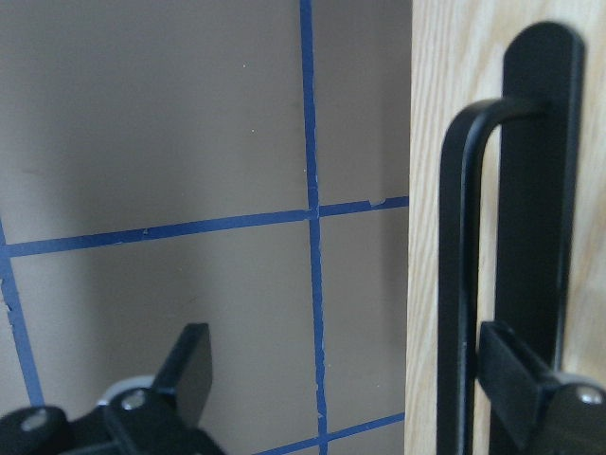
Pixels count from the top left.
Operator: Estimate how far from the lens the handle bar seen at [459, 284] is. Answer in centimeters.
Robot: 13.9cm
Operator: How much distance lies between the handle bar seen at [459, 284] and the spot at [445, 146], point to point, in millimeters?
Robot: 44mm
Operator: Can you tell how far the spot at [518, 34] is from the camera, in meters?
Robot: 0.178m
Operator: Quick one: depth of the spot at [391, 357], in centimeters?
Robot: 45.5cm
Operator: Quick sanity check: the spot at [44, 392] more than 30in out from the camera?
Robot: no
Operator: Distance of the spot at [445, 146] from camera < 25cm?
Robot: yes
